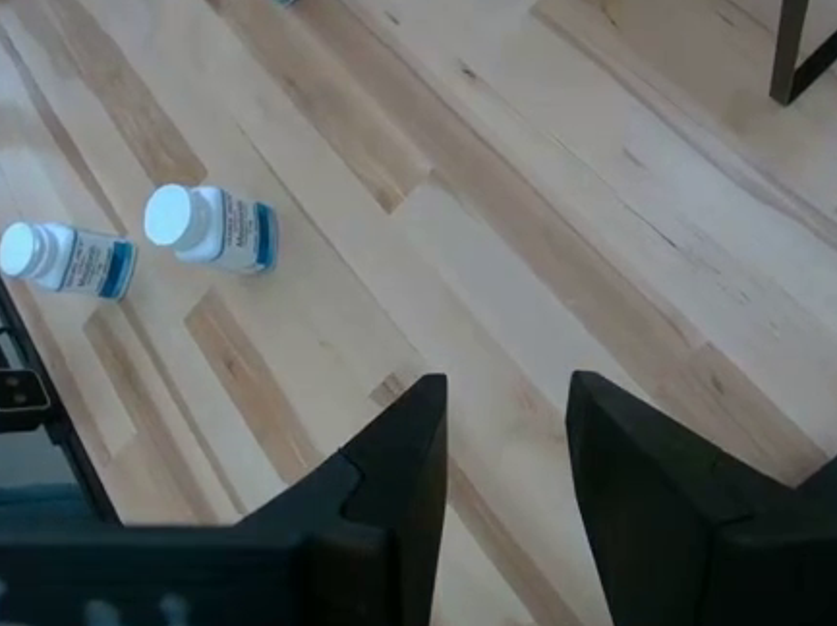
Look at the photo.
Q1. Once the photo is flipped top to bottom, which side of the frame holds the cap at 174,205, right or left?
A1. left

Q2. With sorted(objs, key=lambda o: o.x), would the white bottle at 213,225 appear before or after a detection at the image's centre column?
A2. before

